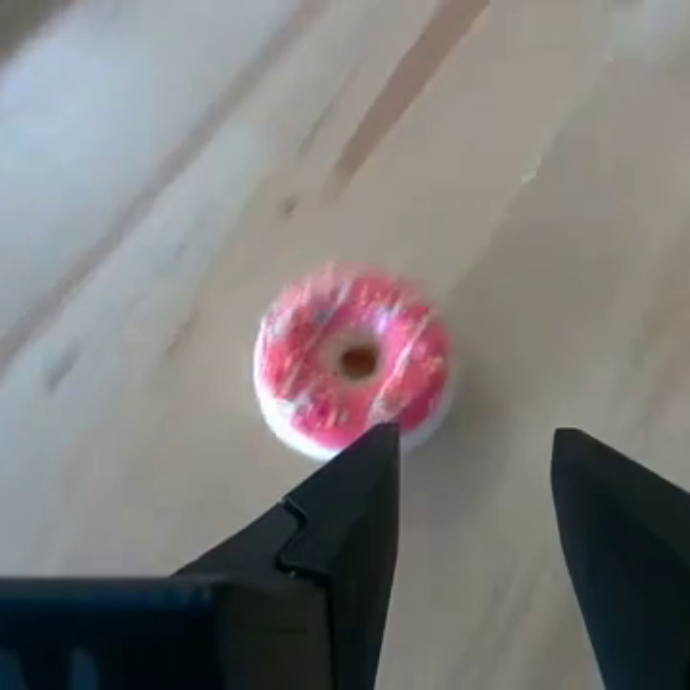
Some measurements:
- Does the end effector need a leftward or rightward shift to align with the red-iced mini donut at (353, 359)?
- Left.
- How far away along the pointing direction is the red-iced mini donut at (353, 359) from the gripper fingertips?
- 0.046 meters.
